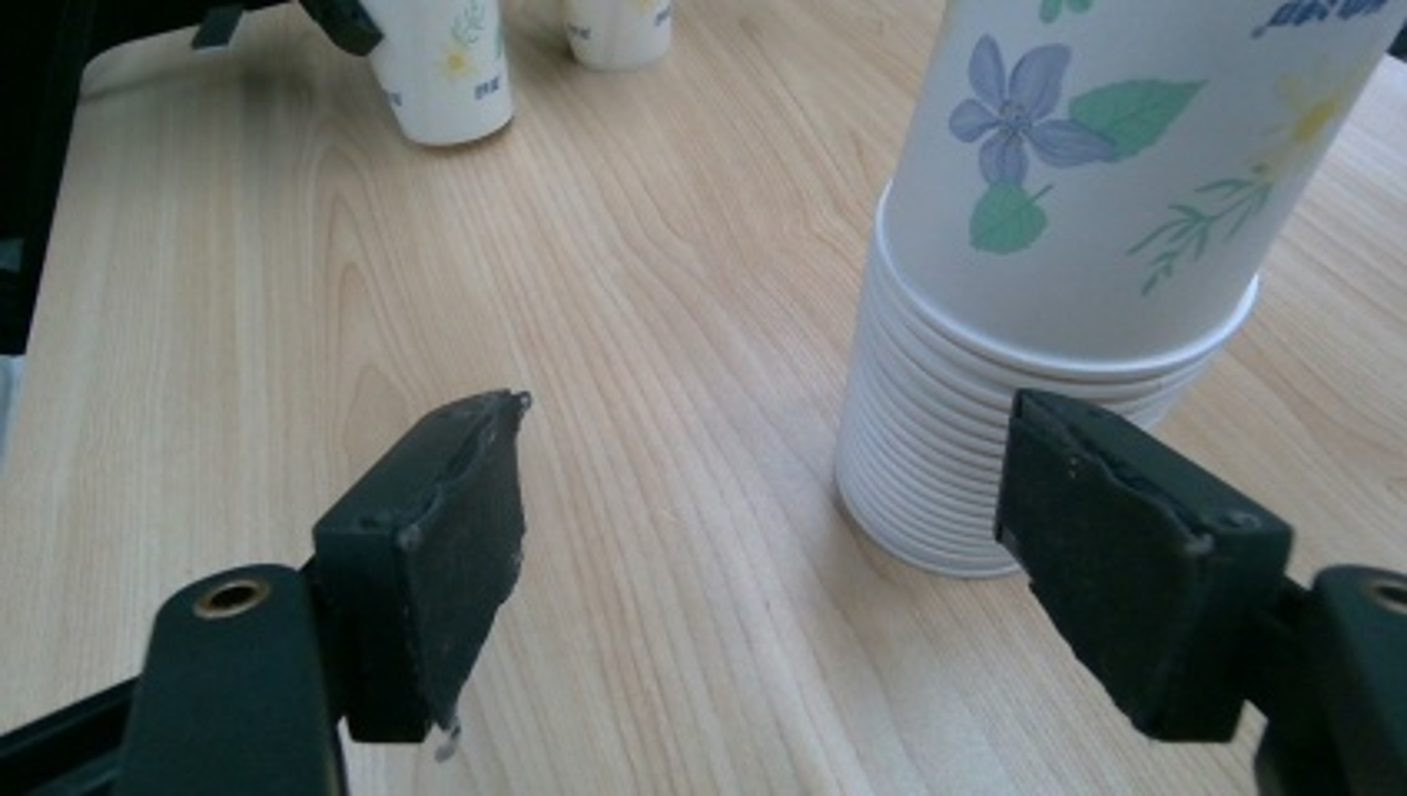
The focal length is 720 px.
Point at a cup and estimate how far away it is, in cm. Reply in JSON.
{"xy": [436, 58], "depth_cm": 30.4}
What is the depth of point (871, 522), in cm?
20.6
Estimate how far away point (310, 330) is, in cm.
27.7
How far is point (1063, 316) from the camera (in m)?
0.120
